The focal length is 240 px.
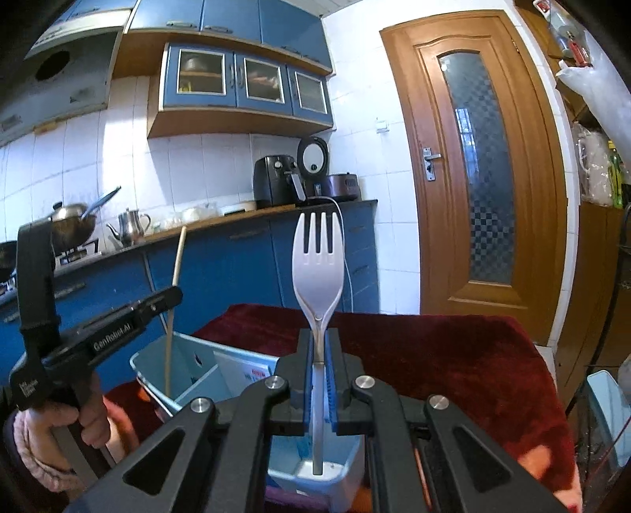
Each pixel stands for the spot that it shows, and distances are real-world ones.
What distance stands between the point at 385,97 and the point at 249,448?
157.4 cm

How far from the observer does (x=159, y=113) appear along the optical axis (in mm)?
667

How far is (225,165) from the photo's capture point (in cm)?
120.8

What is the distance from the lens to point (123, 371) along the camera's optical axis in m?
0.515

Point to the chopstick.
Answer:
(177, 266)

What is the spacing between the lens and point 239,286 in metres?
0.816

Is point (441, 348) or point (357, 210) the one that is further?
point (357, 210)

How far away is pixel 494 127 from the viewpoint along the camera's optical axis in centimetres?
78.2

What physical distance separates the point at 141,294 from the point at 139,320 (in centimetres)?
59.3

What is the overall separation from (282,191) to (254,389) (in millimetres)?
1153

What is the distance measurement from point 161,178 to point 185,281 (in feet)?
2.246

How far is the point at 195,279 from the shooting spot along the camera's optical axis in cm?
69.2

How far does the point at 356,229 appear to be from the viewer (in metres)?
1.307

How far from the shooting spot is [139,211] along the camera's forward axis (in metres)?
0.898

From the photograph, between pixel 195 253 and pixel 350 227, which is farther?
pixel 350 227

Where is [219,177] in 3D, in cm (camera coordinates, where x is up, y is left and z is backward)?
(53.6, 53.6, -119.4)

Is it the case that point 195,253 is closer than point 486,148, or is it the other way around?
point 195,253

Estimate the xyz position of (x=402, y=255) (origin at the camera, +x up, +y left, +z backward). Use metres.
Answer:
(0.109, -0.520, -1.395)

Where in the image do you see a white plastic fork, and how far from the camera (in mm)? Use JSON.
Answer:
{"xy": [318, 268], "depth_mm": 143}
